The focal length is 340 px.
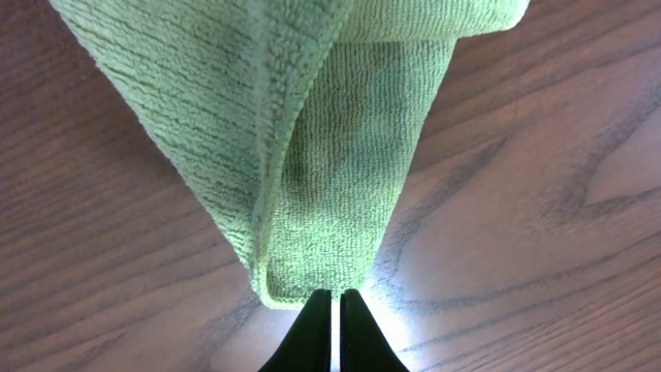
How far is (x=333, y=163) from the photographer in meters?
0.131

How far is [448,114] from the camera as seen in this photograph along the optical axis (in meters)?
0.141

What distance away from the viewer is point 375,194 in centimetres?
13.4

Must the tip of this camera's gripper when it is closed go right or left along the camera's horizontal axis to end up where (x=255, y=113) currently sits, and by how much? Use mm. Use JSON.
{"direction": "left", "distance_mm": 25}

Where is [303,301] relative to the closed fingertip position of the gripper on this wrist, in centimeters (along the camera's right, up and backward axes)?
(-1.2, -1.4, -4.4)

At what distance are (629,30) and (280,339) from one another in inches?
8.01

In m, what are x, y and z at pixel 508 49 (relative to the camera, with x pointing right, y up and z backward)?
(0.072, 0.057, -0.138)

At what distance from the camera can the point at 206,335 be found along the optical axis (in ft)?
0.506

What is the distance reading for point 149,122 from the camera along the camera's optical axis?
11.4cm

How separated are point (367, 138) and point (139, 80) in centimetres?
8.2

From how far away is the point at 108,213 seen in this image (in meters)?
0.140

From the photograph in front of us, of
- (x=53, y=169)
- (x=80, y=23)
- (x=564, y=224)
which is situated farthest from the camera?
(x=564, y=224)

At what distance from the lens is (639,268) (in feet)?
0.533

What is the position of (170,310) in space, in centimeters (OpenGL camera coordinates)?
(-7.4, -5.6, -15.1)

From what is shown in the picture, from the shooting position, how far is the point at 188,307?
0.151 meters

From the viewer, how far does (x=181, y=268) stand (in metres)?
0.147

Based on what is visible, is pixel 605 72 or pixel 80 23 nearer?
pixel 80 23

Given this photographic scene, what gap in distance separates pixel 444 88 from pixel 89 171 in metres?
0.150

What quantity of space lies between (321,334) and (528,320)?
14.2 cm

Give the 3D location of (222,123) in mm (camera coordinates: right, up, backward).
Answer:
(-38, 22, -116)

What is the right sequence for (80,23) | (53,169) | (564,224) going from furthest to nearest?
(564,224) > (53,169) > (80,23)

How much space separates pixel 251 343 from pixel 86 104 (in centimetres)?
12.4

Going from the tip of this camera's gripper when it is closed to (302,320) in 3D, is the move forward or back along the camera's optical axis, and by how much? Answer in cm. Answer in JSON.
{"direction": "back", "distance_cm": 2.2}

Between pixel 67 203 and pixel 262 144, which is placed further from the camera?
pixel 67 203

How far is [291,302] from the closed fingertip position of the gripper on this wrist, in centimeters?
4.9

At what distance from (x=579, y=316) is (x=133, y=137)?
0.223m

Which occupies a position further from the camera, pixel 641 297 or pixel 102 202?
pixel 641 297
